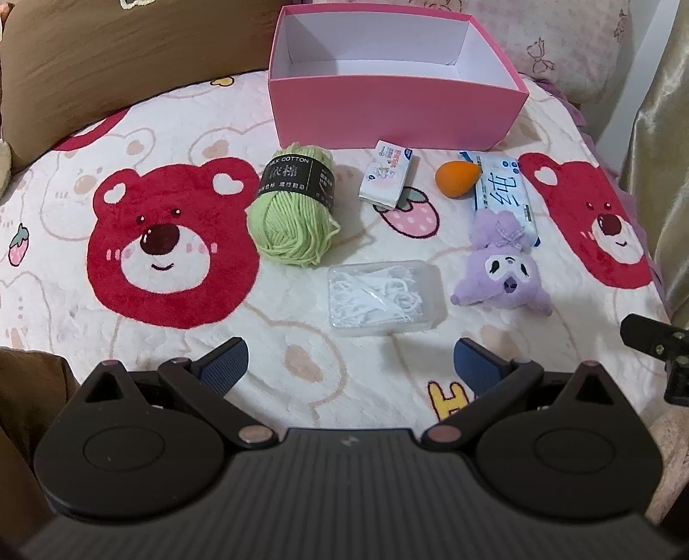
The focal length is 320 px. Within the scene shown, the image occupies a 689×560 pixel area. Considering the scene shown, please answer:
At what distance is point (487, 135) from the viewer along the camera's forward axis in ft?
1.166

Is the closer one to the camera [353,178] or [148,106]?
[353,178]

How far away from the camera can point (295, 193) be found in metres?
0.268

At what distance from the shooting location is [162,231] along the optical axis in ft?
1.052

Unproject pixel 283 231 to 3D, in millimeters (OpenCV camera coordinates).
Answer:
(-54, -29, 266)

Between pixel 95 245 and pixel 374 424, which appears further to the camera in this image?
pixel 95 245

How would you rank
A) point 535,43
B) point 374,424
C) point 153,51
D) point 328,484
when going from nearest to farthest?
1. point 328,484
2. point 374,424
3. point 153,51
4. point 535,43

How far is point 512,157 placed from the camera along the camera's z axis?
0.382 m

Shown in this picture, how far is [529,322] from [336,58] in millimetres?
466

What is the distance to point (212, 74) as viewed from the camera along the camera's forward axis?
0.413m

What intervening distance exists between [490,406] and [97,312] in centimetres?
37.7

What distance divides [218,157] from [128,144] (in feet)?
0.571

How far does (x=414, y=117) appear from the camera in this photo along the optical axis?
330 millimetres

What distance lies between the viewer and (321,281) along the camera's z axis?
306 mm

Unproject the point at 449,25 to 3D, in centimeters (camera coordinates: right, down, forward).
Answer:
(15.8, -37.5, 37.8)

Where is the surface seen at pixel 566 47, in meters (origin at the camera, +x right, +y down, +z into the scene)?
(0.406, -0.405, 0.383)

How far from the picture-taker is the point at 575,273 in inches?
12.20

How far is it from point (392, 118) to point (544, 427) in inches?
13.39

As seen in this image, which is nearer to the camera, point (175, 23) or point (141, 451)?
point (141, 451)

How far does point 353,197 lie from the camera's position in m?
0.347

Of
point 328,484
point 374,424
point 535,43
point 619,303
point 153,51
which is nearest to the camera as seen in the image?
point 328,484

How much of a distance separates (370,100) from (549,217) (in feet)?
0.841

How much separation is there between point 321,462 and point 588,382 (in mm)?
78
